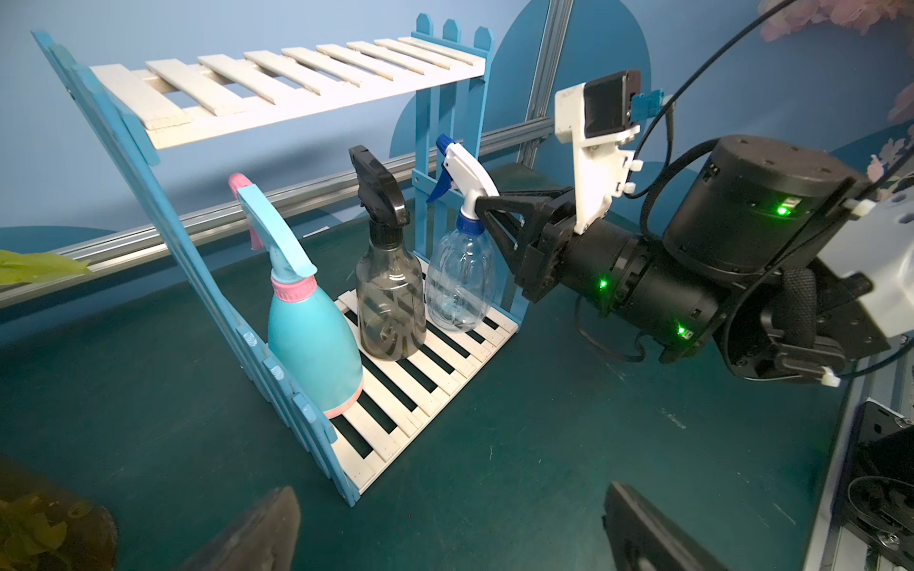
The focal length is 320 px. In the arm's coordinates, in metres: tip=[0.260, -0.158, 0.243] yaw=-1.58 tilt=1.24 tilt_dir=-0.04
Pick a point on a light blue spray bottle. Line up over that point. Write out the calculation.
Light blue spray bottle: at (309, 334)
Going straight down, the gripper lands: below the picture
Gap right in the picture ≈ -0.104 m
Gap up in the picture ≈ 0.130 m
Picture right, in the arm's axes = (cos(yaw), sin(yaw)) = (cos(-1.58), sin(-1.58)) = (-0.009, -1.000)
Picture up, in the arm's axes = (-sin(yaw), cos(yaw)) = (1.000, -0.009)
Move = gap right * picture right + gap up * picture up = -0.104 * (-0.009, -1.000) + 0.130 * (1.000, -0.009) = (0.131, 0.103) m
Goal = tip + move = (0.260, -0.158) + (0.131, 0.103) = (0.391, -0.055) m
Distance to move = sqrt(0.131^2 + 0.103^2) = 0.167 m
Lined up before moving (within 0.02 m)? 0.167 >= 0.02, so no
